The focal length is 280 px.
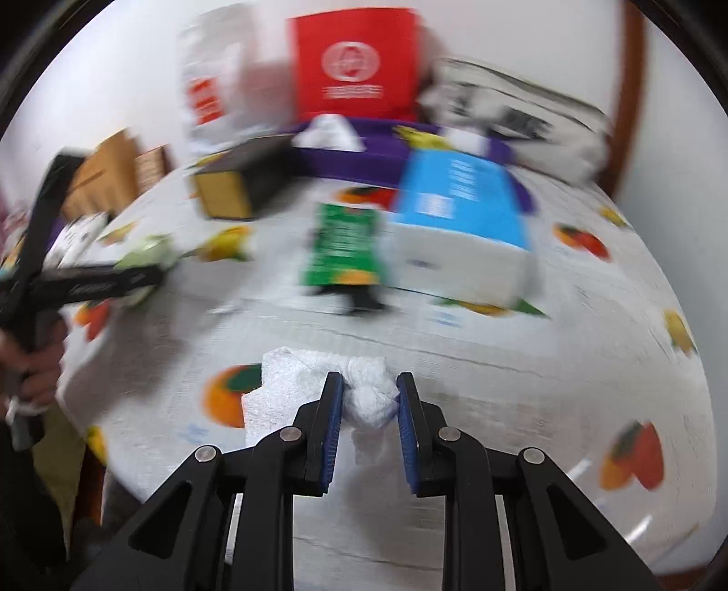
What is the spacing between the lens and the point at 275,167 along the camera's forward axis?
28.1cm

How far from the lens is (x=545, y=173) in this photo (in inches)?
15.19

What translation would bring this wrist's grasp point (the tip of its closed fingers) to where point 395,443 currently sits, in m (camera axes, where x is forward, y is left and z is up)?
(0.003, -0.012, -0.033)

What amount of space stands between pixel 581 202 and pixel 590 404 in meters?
0.352

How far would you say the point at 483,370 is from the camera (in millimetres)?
158

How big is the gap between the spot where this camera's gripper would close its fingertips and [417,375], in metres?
0.039

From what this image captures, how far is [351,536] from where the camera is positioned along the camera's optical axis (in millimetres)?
100

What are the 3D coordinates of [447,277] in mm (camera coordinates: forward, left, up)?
(184, -52, 22)

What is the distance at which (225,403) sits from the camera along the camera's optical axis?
0.145m

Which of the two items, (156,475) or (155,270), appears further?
(155,270)

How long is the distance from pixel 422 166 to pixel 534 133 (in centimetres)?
31.0

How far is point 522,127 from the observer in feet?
1.128

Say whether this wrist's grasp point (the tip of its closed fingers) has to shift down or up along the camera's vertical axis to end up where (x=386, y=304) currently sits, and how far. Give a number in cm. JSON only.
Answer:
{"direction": "up", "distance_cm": 4.0}

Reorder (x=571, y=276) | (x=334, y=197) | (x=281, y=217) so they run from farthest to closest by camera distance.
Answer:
(x=334, y=197), (x=281, y=217), (x=571, y=276)

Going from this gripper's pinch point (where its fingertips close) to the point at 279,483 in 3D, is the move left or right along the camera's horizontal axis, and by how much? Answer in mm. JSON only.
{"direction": "left", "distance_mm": 23}

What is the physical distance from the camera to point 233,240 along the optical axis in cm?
25.1

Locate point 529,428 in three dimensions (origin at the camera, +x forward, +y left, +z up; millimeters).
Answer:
(131, -91, -68)

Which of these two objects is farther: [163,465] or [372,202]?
[372,202]

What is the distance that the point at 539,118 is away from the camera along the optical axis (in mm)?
325

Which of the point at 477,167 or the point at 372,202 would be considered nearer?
the point at 477,167

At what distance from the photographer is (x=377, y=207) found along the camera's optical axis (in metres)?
0.281

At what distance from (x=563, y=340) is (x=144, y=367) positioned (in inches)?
12.27

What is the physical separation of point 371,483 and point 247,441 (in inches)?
2.57

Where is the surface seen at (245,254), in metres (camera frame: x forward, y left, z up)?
(0.235, 0.113, 0.050)

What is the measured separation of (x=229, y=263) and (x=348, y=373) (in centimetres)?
16.7

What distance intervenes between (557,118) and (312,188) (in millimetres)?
431

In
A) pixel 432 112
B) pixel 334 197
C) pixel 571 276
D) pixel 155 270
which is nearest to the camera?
pixel 155 270
